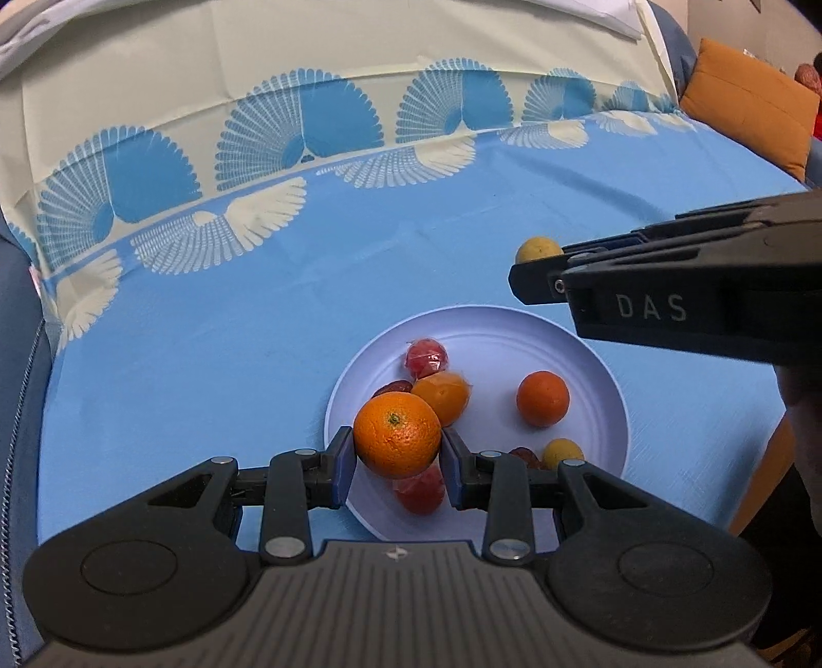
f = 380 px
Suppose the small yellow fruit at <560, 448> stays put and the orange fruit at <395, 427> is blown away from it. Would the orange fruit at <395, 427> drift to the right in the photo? No.
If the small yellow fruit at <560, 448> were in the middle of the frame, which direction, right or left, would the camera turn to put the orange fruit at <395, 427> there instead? Left.
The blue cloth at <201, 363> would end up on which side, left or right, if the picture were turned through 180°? Right.
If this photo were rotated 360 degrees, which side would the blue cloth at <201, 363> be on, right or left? Left.
